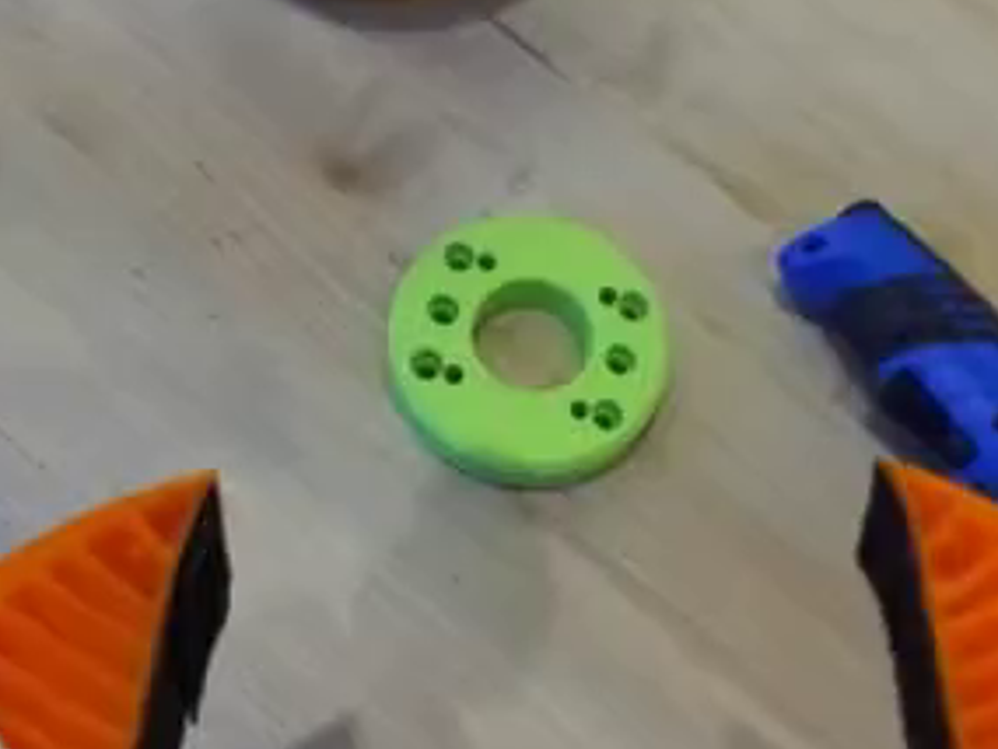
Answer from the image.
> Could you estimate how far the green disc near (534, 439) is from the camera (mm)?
387mm.
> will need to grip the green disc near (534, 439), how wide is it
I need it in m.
0.086m.
